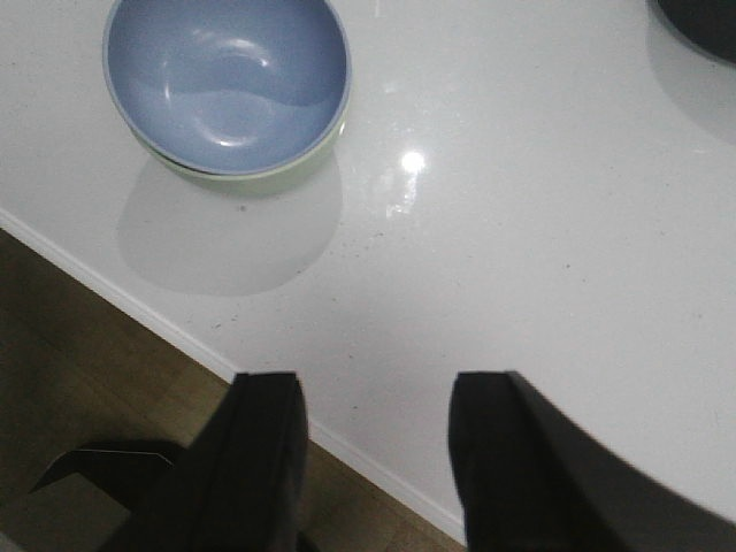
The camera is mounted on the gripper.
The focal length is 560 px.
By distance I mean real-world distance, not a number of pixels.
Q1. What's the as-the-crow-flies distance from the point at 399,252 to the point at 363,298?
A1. 3.8cm

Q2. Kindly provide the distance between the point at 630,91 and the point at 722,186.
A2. 9.1cm

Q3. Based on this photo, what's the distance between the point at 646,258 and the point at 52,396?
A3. 103.9cm

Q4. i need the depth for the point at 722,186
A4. 38.0cm

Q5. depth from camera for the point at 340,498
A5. 98.4cm

